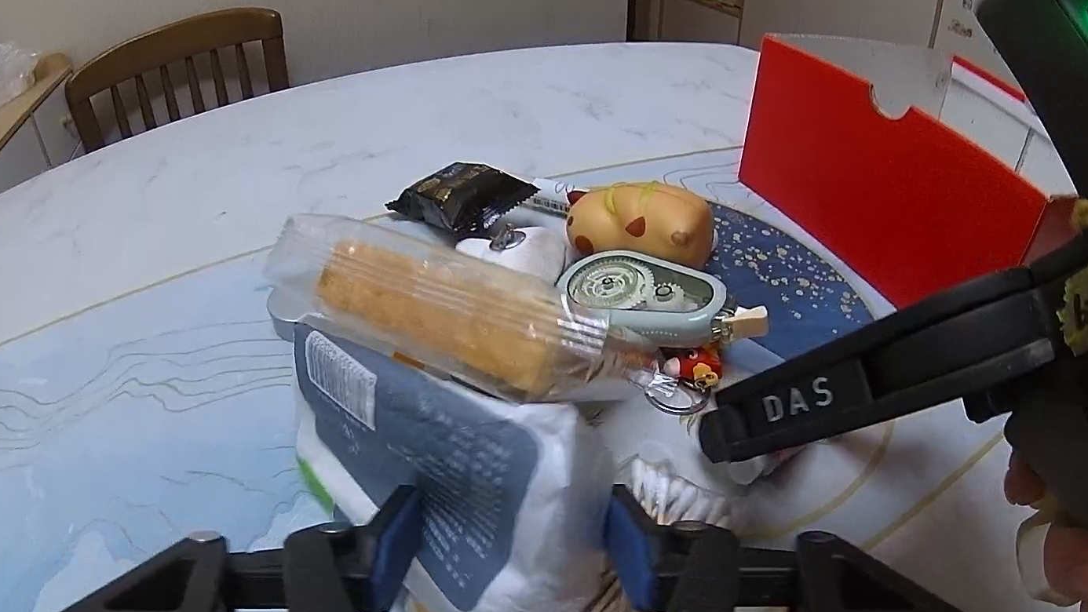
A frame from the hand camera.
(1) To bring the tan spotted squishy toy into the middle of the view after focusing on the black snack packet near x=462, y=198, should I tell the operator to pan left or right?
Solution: right
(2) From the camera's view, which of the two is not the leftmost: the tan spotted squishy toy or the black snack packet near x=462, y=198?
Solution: the tan spotted squishy toy
